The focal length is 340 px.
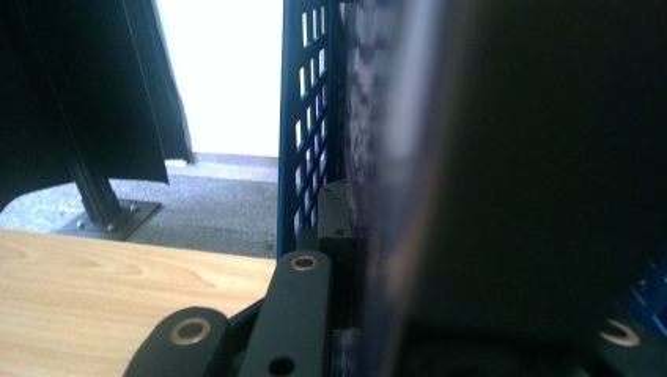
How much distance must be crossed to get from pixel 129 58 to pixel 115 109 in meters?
0.198

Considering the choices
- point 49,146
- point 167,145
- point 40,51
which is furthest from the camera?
point 167,145

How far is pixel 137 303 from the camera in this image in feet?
1.054

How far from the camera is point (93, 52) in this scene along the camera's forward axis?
1100 millimetres

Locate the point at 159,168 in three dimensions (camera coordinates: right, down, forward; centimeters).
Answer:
(-67.2, -7.5, 132.3)

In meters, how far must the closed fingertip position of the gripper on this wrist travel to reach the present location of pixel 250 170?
1.749

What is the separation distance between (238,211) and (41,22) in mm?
899

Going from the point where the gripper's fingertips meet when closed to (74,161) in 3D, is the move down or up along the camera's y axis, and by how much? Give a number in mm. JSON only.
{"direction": "up", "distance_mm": 106}

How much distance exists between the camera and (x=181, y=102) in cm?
166.5

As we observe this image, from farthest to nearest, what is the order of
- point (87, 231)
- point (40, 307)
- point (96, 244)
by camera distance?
point (87, 231) > point (96, 244) > point (40, 307)

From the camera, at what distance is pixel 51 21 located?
105.6 cm

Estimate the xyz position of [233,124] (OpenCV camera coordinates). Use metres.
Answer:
(-0.497, -0.317, 1.712)

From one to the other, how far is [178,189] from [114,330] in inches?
57.66

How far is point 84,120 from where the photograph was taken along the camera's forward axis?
122.2 centimetres

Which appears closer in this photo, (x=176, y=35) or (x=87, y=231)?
(x=87, y=231)

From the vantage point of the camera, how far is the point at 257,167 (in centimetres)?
182.4

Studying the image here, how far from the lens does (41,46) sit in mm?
1054

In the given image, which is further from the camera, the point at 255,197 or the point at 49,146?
the point at 255,197

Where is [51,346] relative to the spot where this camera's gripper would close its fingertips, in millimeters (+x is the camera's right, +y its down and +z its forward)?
(-244, 126, 172)

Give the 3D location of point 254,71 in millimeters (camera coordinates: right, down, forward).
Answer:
(-361, -535, 1564)

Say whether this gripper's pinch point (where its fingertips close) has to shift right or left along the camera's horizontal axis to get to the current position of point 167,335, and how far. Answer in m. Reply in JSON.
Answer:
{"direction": "left", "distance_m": 0.038}

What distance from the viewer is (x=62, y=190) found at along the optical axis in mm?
1567

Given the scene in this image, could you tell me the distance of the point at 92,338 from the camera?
290mm

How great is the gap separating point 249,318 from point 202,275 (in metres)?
0.307

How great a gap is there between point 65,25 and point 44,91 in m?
0.229

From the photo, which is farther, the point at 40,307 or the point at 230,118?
the point at 230,118

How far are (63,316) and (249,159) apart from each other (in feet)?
5.003
